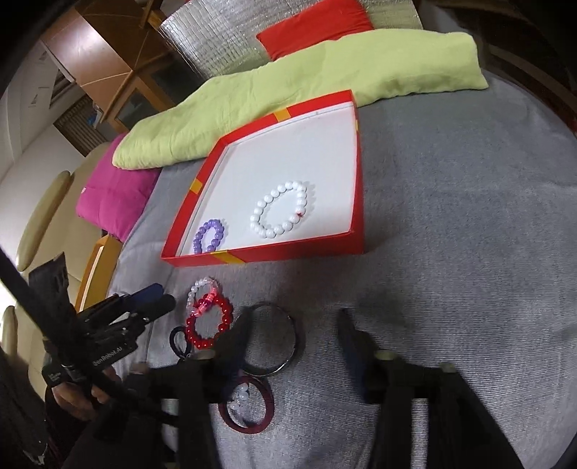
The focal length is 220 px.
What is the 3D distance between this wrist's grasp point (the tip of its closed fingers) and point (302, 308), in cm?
3.9

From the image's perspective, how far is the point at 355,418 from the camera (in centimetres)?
11.0

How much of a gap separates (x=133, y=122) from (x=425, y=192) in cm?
126.7

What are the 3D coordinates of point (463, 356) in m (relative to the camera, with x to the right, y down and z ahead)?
(0.106, 0.063, 0.095)

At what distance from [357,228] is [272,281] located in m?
0.09

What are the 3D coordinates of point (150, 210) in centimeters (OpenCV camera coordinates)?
(-34.7, -10.9, 45.7)

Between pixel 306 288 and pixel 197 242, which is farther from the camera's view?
pixel 197 242

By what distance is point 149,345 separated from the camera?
23.9 cm

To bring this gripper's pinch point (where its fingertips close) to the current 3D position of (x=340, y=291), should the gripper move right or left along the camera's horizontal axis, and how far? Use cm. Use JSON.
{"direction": "right", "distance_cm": 3.5}

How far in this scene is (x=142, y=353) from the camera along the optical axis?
0.24 metres

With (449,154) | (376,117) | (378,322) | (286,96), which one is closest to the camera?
(378,322)

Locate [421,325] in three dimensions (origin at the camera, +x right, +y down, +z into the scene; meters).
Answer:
(0.083, 0.046, 0.120)

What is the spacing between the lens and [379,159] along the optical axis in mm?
206

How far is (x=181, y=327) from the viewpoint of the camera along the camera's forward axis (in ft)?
0.72

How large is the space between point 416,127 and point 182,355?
1.238ft

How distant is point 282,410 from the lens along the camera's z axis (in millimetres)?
132

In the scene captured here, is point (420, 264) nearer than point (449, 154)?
Yes

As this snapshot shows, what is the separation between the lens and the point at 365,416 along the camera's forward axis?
0.11 meters

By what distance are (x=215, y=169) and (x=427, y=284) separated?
1.224 feet

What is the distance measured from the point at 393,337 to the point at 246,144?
0.37 metres

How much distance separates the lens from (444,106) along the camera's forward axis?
20.3cm

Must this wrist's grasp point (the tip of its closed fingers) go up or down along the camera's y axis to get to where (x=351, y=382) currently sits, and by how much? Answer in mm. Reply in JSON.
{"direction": "down", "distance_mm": 47}

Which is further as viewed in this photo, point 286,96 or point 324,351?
point 286,96

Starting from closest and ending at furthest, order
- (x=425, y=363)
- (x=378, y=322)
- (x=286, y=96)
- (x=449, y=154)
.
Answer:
(x=425, y=363), (x=378, y=322), (x=449, y=154), (x=286, y=96)

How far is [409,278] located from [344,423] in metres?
0.11

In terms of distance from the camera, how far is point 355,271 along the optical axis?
0.529 feet

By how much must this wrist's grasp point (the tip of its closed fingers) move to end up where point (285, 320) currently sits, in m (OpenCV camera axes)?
(-0.006, 0.015, 0.039)
